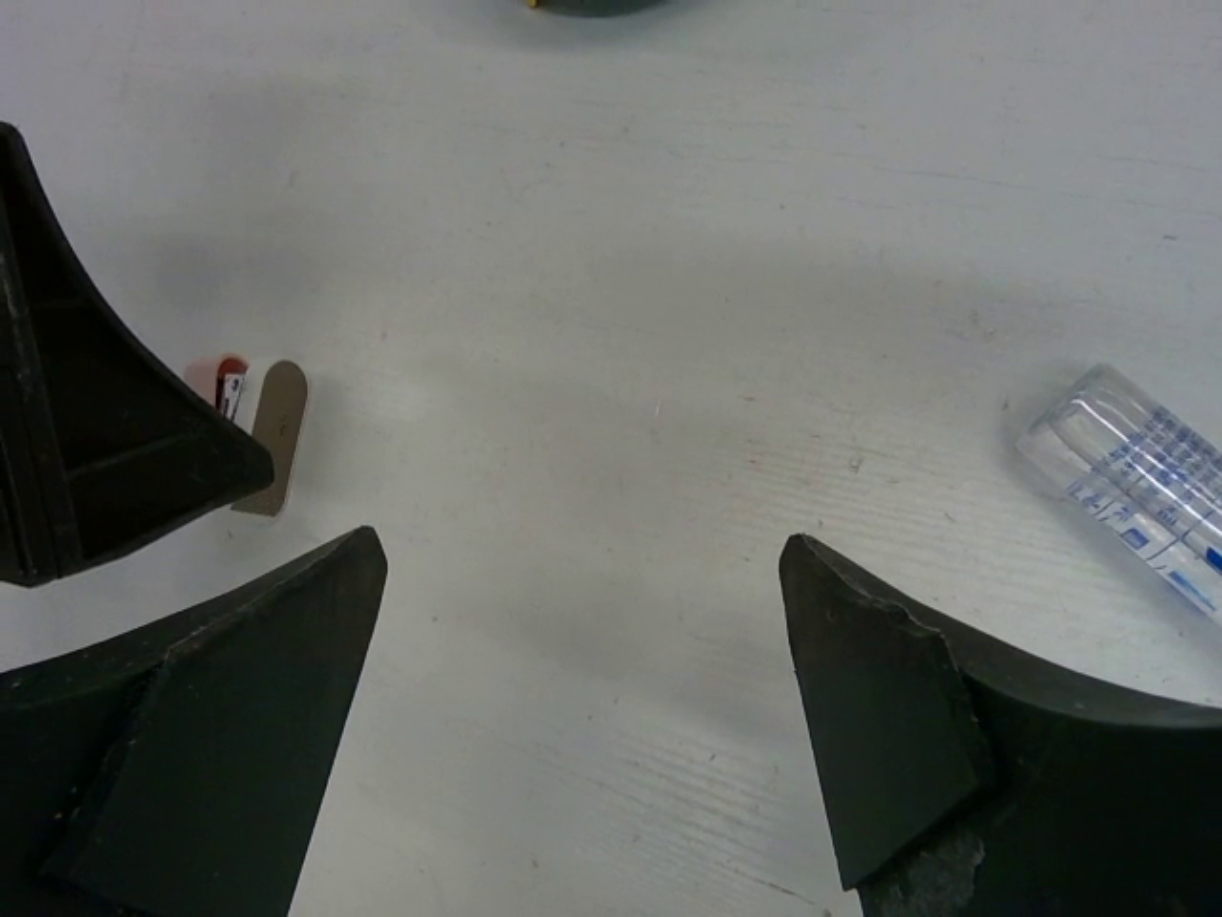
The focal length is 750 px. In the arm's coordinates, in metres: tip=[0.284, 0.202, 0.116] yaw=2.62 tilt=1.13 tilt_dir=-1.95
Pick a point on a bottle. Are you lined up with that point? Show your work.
Bottle: pixel (1110, 447)
Spot straight below the gripper: (679, 587)
Gap right in the picture ≈ 0.119 m
Gap up in the picture ≈ 0.033 m
Picture right, in the arm's axes = (cos(yaw), sin(yaw)) = (cos(2.62), sin(2.62)) = (-0.867, 0.498)
Picture up, in the arm's axes = (-sin(yaw), cos(yaw)) = (-0.498, -0.867)
Move = gap right * picture right + gap up * picture up = 0.119 * (-0.867, 0.498) + 0.033 * (-0.498, -0.867) = (-0.120, 0.031) m
Target = tip + move = (0.284, 0.202) + (-0.120, 0.031) = (0.164, 0.233) m
Length of the move = sqrt((-0.120)^2 + 0.031^2) = 0.124 m
Lined up (within 0.02 m)? 0.124 >= 0.02, so no
